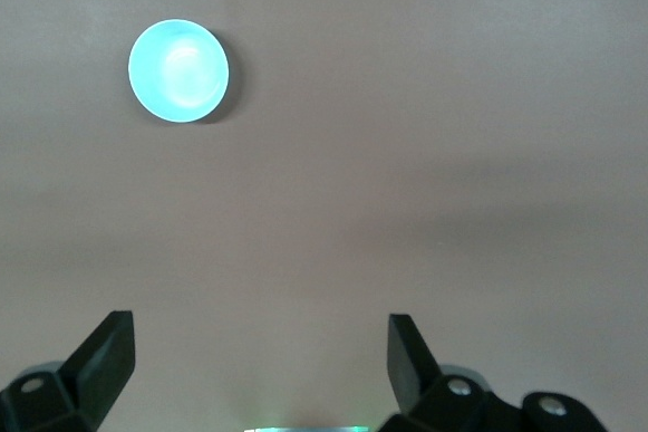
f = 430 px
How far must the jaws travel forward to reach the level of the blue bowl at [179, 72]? around 0.405 meters
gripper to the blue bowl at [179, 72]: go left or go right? left
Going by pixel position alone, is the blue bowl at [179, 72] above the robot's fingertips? yes
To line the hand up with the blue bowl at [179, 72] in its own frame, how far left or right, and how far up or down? left: 0.132 meters / up: 0.133 meters
